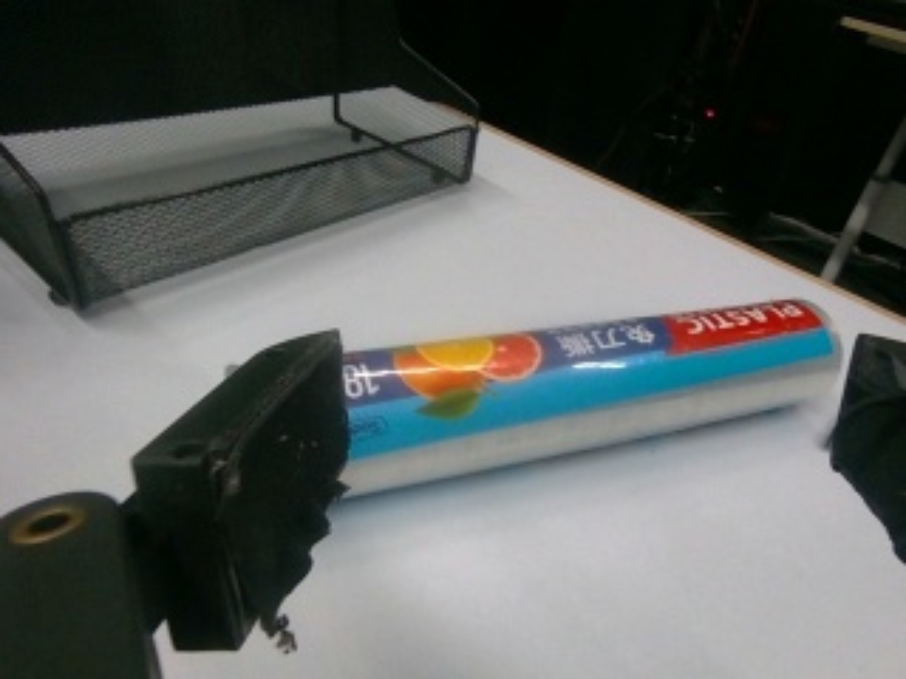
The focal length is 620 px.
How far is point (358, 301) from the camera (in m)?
0.377
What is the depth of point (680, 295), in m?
0.449
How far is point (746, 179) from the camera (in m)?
2.169
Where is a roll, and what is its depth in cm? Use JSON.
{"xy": [474, 403], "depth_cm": 25.1}
